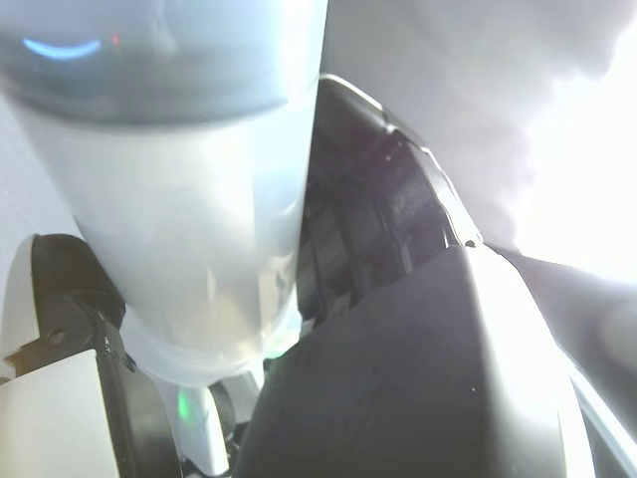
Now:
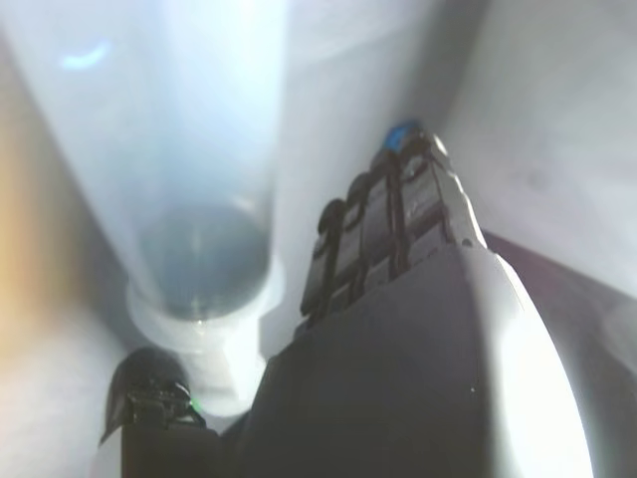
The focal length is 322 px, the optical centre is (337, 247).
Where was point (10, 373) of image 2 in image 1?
out of view
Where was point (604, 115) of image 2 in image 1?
[437, 95]
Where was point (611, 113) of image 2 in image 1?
[441, 93]
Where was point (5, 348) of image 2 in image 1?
out of view
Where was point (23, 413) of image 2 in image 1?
out of view
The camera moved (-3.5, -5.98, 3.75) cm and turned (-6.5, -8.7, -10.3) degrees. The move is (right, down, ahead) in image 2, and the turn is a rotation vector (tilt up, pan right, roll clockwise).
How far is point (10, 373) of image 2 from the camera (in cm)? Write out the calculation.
Same point in image 1: out of view, so can't triangulate
Depth: about 18.1 cm
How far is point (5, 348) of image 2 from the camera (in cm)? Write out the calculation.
Same point in image 1: out of view, so can't triangulate
Depth: about 16.8 cm
